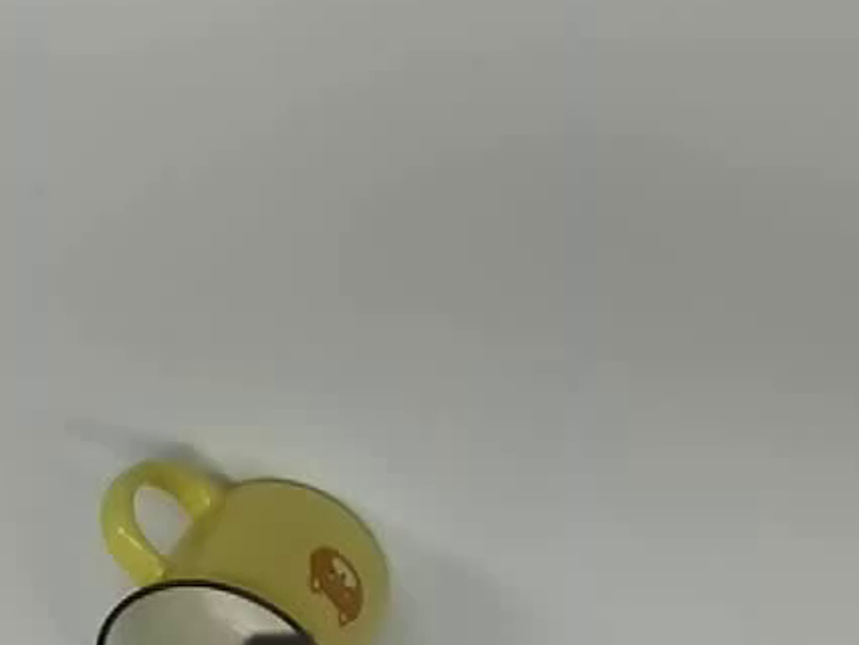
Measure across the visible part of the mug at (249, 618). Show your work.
Actual size: about 10.6 cm
Endpoints: (110, 614), (382, 622)
Size in the image = sqrt((382 - 110)^2 + (622 - 614)^2) = 272 px
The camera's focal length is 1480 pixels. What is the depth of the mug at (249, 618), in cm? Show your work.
Depth = focal length * actual size / size in the image = 1480 * 10.6 / 272 = 57.7 cm
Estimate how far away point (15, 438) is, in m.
0.618
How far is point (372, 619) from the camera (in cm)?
58.5
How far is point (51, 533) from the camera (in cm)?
64.1
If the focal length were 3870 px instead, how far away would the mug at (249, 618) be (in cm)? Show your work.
Depth = focal length * actual size / size in the image = 3870 * 10.6 / 272 = 150.8 cm
